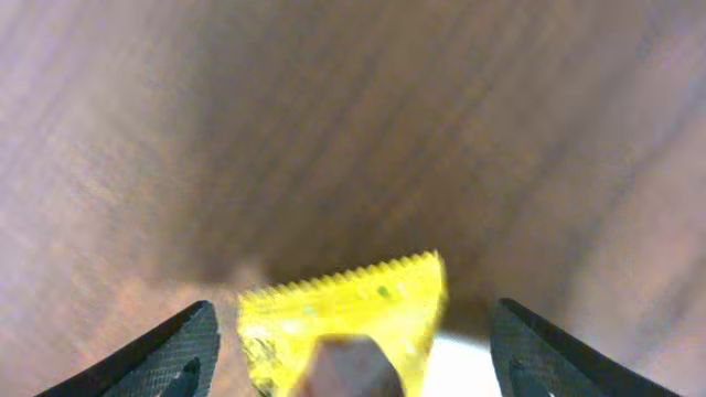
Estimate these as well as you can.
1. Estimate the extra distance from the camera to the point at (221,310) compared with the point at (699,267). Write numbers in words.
one inch
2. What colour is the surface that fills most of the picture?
The surface is brown.
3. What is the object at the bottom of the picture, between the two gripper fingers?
It looks like a small packet with a zigzag top edge.
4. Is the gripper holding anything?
No, its fingers are open and don't appear to be gripping anything.
